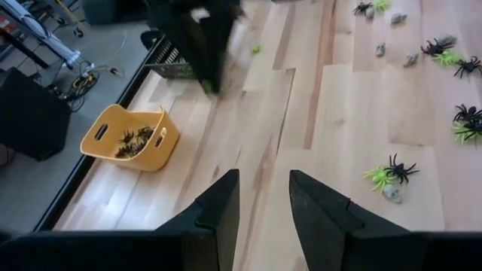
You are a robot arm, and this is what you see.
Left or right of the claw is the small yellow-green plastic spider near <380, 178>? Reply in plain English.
The answer is right.

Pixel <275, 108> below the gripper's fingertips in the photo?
No.

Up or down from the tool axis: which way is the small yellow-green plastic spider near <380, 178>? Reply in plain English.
Shift down.

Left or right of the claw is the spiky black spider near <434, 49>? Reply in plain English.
The answer is right.

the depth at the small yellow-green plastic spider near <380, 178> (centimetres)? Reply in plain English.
Close to 26.1 cm.

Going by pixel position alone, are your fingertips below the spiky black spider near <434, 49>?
Yes.

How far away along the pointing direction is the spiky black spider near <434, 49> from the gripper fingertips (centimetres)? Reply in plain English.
It's 25.0 cm.

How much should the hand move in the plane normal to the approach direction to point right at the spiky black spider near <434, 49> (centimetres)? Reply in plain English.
Shift 24.6 cm to the right and 5.7 cm up.

